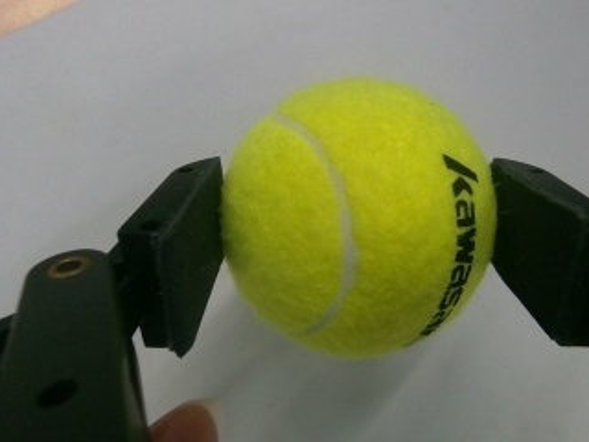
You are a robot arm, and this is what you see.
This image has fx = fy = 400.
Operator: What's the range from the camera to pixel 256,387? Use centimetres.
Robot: About 13.8 centimetres.
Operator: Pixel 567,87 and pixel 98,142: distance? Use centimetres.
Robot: 22.7 centimetres
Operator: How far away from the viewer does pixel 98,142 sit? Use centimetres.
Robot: Somewhere near 17.2 centimetres.
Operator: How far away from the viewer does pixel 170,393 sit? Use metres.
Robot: It's roughly 0.137 metres from the lens.
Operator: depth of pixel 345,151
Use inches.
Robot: Close to 2.6 inches.
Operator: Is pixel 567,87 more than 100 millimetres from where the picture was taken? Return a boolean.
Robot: true
